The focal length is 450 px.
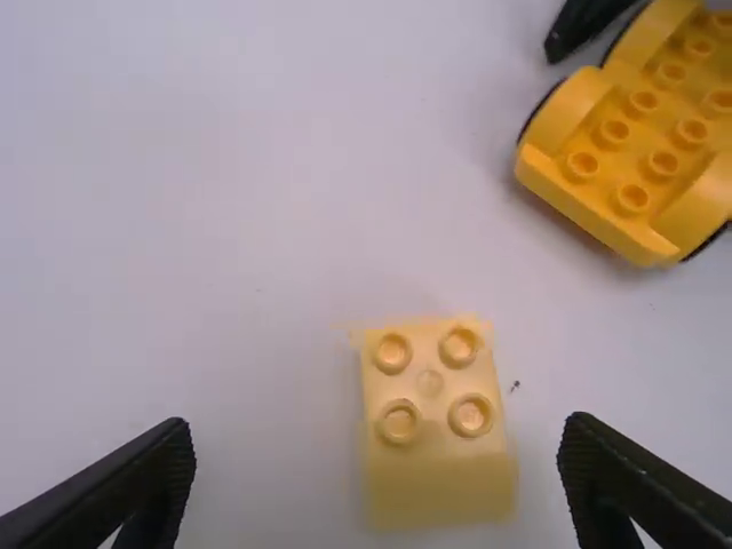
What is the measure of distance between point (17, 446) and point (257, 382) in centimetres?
6.6

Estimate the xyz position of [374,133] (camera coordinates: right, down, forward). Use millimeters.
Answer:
(0, -52, 161)

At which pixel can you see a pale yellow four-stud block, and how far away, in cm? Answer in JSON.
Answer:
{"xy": [430, 412], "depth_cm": 10.3}

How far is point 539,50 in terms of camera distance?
176mm

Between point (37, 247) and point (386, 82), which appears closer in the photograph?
point (37, 247)

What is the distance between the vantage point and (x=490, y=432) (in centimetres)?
10.2

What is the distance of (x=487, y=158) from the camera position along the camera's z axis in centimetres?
15.6

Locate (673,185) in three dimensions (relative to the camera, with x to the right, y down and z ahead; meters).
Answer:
(0.083, -0.026, 0.123)

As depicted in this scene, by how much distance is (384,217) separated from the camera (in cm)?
14.7

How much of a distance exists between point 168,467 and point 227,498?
38 millimetres

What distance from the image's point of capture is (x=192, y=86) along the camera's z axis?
17.1cm

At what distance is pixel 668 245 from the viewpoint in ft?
0.39

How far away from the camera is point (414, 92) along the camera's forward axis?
0.552 ft

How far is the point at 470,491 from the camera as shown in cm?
10.0

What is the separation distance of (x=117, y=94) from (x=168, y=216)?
0.06m

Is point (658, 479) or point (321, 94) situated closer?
point (658, 479)

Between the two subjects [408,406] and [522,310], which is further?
[522,310]

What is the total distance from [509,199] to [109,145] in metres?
0.14
